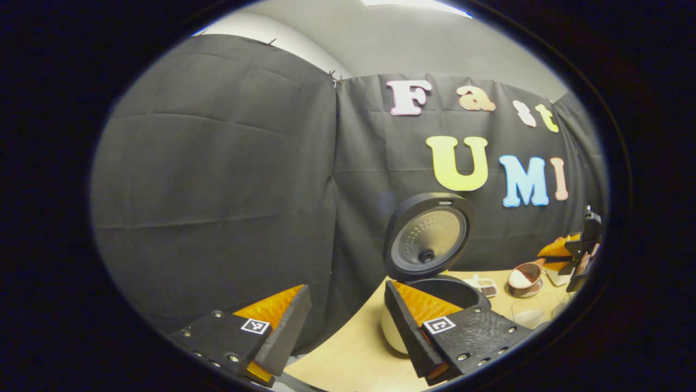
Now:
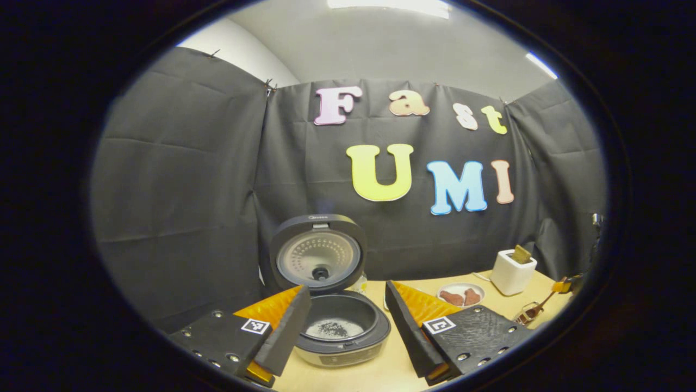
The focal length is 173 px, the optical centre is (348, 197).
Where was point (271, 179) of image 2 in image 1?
[351, 166]
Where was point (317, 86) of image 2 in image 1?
[385, 79]
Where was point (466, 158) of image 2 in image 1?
[530, 154]
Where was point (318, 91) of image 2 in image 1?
[389, 83]
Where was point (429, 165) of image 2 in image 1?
[501, 159]
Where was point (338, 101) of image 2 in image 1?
[410, 93]
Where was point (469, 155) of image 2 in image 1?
[532, 151]
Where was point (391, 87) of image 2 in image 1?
[456, 83]
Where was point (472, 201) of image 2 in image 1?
[537, 195]
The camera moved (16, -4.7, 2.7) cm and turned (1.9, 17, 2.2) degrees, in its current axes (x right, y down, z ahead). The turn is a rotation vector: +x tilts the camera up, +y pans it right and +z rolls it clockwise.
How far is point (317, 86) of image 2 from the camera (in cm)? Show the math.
Same point in image 1: (385, 79)
Lens distortion: too large to triangulate
Depth by eye: about 99.2 cm
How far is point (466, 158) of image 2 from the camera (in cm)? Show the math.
Same point in image 1: (530, 154)
Lens distortion: too large to triangulate
Depth by eye: about 82.9 cm
